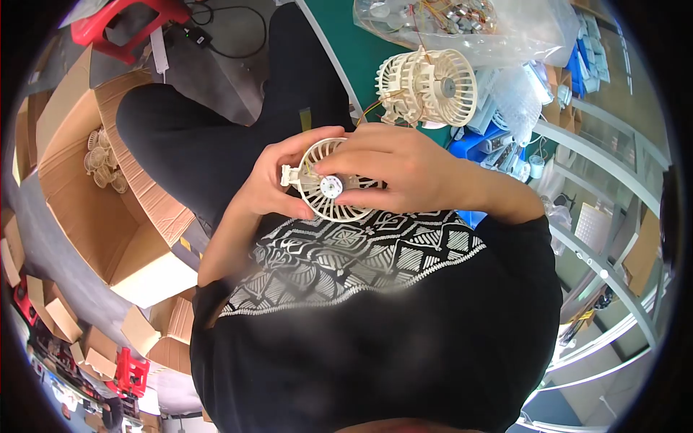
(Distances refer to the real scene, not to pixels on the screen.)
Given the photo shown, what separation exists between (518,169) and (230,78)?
3.143ft

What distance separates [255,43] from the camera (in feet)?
2.053

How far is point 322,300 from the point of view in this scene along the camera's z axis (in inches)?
9.07

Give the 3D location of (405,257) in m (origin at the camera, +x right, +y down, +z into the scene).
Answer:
(0.074, 0.042, 0.238)

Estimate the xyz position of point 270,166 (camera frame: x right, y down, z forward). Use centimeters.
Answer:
(-7.4, -5.8, 22.7)

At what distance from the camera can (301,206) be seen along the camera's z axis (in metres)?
0.209

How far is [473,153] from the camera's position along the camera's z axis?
353 millimetres

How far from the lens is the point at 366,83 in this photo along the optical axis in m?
0.231

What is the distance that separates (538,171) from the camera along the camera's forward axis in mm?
451

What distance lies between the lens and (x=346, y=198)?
8.54 inches

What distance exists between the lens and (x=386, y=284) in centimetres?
22.0

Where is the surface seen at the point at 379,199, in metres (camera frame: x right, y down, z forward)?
(0.037, -0.019, 0.205)

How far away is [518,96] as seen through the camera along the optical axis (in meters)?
0.243
